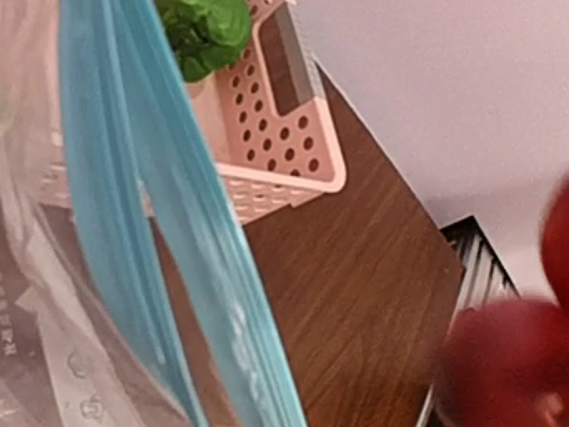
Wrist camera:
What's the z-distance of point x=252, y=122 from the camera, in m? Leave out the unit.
0.377
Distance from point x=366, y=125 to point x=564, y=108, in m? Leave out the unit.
0.211
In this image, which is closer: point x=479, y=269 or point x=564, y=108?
point x=564, y=108
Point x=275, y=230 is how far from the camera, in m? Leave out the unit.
0.394
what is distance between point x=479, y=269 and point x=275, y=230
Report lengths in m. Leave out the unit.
0.315
